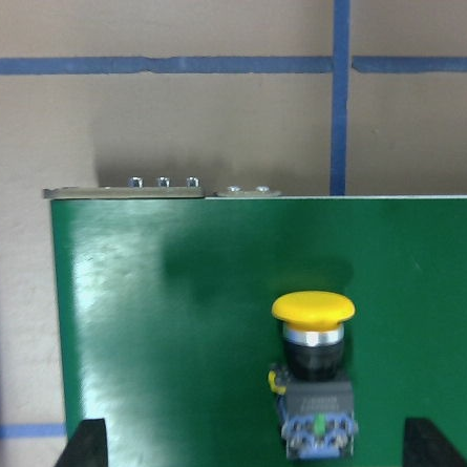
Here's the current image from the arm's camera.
Sanity check: how long is the yellow mushroom-capped push-button @ (306, 310) really in inches?
=> 1.7 inches
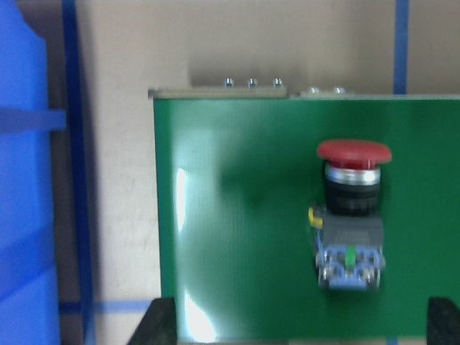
Sanity check: how long is the red mushroom-capped push-button @ (343, 153) really in inches?
=> 1.7 inches
